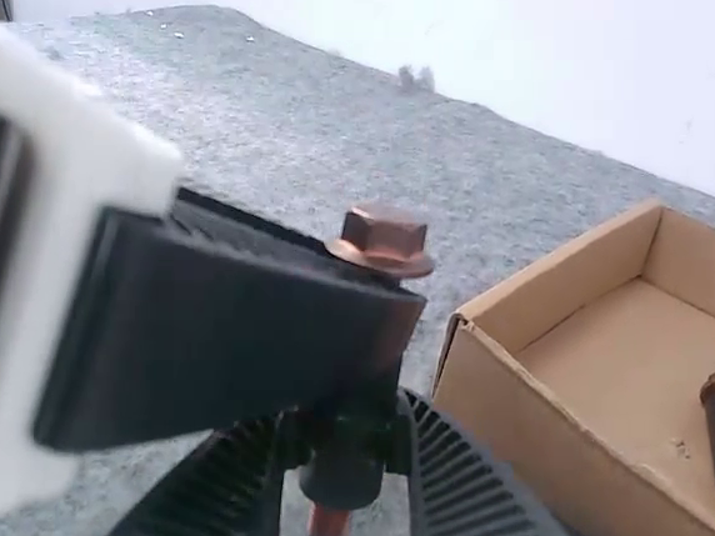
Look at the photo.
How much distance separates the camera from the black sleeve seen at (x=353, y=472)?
About 11.1cm.
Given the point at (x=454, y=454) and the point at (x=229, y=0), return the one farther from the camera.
The point at (x=229, y=0).
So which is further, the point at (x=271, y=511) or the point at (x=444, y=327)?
The point at (x=444, y=327).
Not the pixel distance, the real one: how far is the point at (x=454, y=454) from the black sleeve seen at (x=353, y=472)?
About 2.4cm.
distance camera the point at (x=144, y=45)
About 52.5cm.
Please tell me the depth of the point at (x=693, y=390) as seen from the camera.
About 21.3cm.
